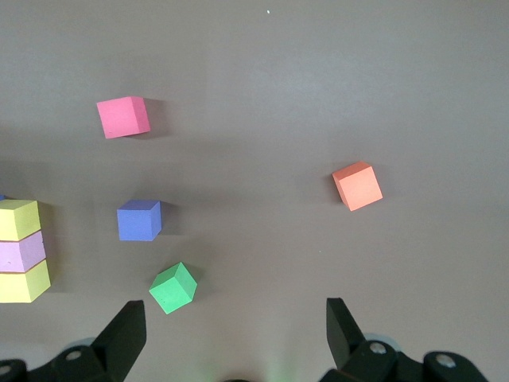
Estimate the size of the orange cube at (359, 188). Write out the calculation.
Real size ≈ 7.8 cm
Endpoints: (349, 165), (366, 205)
Size in pixels = √((366 - 349)² + (205 - 165)²) = 43 px
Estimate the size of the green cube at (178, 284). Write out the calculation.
Real size ≈ 7.8 cm
Endpoints: (156, 300), (191, 276)
Size in pixels = √((191 - 156)² + (300 - 276)²) = 42 px
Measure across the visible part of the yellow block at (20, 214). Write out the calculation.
Real size ≈ 7.5 cm
Endpoints: (20, 200), (20, 239)
Size in pixels = 239 - 200 = 39 px
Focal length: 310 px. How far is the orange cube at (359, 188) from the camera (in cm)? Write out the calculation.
Distance = focal length × real size / size in pixels = 310 × 7.8 / 43 = 56.2 cm
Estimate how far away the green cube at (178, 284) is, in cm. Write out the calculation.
Distance = focal length × real size / size in pixels = 310 × 7.8 / 42 = 57.6 cm
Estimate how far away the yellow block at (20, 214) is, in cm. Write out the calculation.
Distance = focal length × real size / size in pixels = 310 × 7.5 / 39 = 59.6 cm
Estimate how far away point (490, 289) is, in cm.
64.8
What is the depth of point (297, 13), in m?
0.514
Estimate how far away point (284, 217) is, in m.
0.607
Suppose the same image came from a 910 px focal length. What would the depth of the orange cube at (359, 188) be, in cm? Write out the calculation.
Distance = focal length × real size / size in pixels = 910 × 7.8 / 43 = 165.1 cm
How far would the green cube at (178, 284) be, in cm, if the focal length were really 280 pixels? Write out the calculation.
Distance = focal length × real size / size in pixels = 280 × 7.8 / 42 = 52.0 cm
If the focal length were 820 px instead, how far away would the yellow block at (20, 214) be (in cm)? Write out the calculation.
Distance = focal length × real size / size in pixels = 820 × 7.5 / 39 = 157.7 cm
